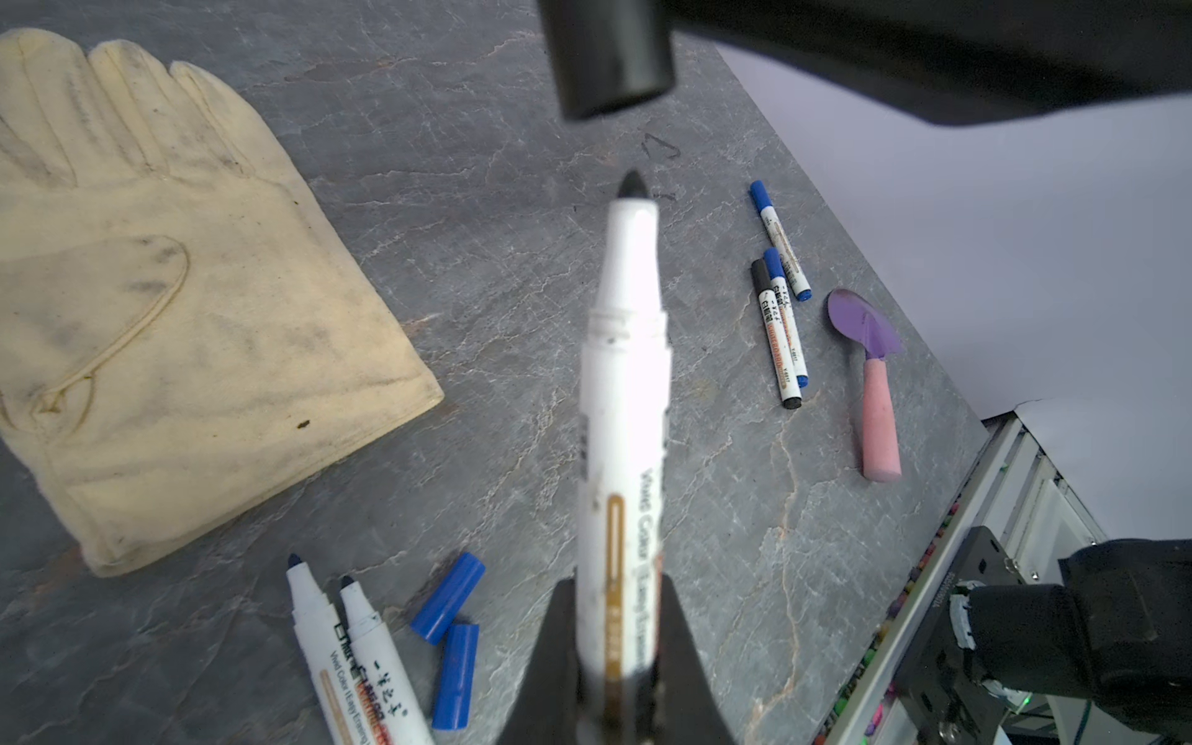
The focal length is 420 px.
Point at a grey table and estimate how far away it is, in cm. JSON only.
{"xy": [483, 193], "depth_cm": 29.7}
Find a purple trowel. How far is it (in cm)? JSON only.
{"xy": [871, 361], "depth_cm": 37.4}
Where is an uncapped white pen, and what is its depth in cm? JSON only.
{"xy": [624, 399], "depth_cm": 5.6}
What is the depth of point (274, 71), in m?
0.266
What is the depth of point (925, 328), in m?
0.524
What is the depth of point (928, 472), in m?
0.387
